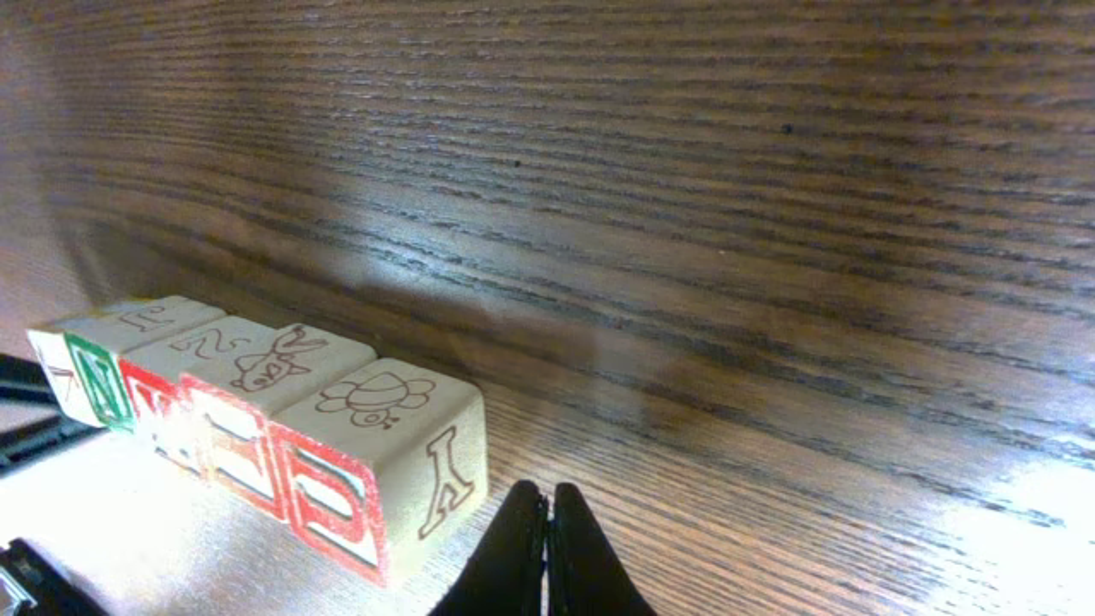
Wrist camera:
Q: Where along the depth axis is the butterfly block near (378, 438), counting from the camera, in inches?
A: About 3.9 inches.
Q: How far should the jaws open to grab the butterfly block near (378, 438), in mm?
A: About 45 millimetres.
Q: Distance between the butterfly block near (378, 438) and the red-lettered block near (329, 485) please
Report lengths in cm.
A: About 1.4 centimetres.
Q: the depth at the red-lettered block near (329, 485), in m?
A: About 0.102 metres.
